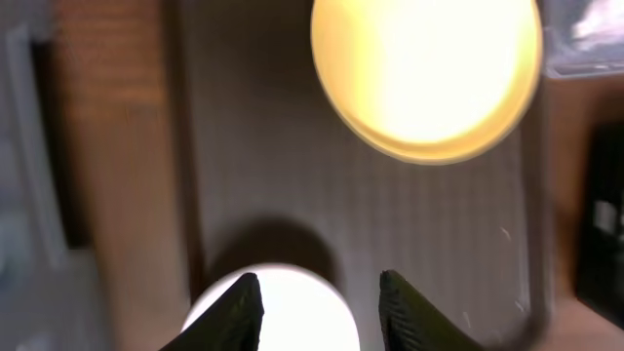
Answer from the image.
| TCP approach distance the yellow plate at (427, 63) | 0.199 m. |
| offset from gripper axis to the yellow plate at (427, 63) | Right 0.092 m; up 0.041 m. |
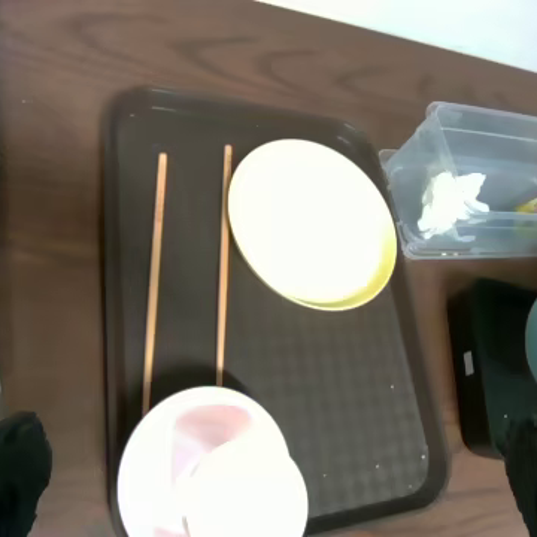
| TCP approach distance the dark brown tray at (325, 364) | 0.290 m. |
